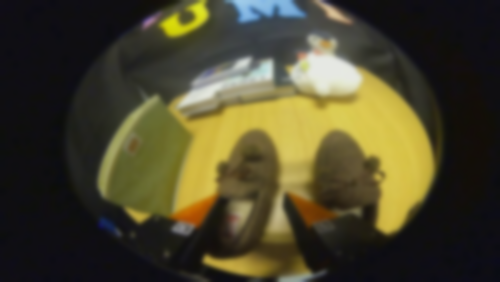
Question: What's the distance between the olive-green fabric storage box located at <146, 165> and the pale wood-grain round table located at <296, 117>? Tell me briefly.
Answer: Around 13.4 in.

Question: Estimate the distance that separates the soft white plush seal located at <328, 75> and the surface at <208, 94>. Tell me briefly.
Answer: Looks like 12.8 in.

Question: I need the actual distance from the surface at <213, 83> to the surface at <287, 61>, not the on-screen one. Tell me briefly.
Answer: Roughly 17.2 in in a straight line.

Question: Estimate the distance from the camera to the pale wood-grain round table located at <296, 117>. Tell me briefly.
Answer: Estimated at 10.7 in.

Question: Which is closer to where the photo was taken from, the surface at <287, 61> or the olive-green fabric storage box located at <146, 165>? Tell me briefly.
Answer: Should be the olive-green fabric storage box located at <146, 165>.

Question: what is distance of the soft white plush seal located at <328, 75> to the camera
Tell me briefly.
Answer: Around 8.5 in.

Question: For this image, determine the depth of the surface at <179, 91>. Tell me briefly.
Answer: 28.2 in from the camera.

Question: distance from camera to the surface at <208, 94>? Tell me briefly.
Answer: The surface at <208, 94> sits about 13.2 in away.

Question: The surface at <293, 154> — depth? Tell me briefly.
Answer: It's roughly 8.9 in from the lens.

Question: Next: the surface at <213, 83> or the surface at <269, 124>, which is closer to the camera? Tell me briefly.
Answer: Pretty sure it's the surface at <269, 124>.

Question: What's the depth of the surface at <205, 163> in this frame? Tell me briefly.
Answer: Depth: 11.0 in.

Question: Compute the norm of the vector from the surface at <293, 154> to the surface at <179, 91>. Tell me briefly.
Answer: About 35.1 in apart.

